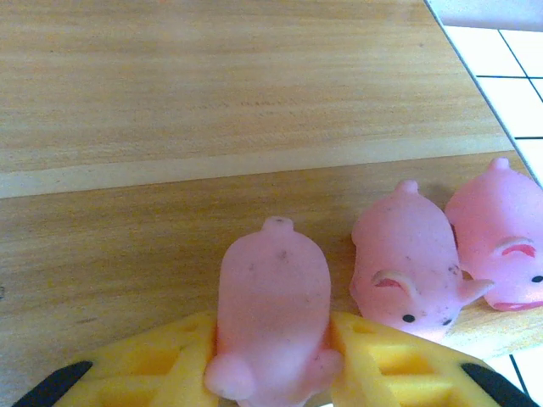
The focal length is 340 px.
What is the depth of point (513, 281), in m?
0.102
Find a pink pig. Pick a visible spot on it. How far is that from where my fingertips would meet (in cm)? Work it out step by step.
Where the fingertips would meet: pixel (274, 327), depth ≈ 9.4 cm
Pink pig: pixel (271, 305), depth ≈ 7.9 cm
Forward = object depth - fingertip depth = 7.9 - 9.4 = -1.5 cm
Right of the fingertips ≈ -0.1 cm
Down from the fingertips ≈ -1.1 cm
Straight-line distance = √(forward² + right² + down²) = √((-1.5)² + (-0.1)² + (-1.1)²) = 1.9 cm
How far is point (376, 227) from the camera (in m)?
0.100
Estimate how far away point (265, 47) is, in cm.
15.8
